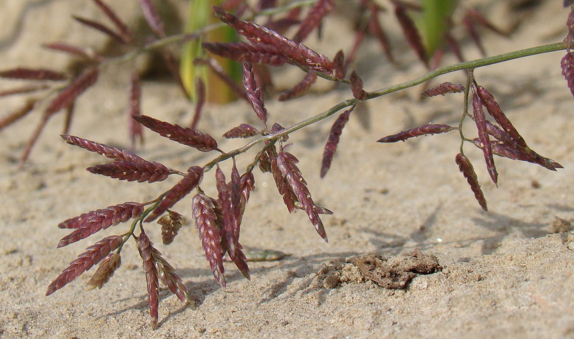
The physical length of the dried plant debris at (380, 269) comes to roughly 15 mm.
Relative to the camera, the slender stem at (393, 88) sits at a depth of 92 mm.
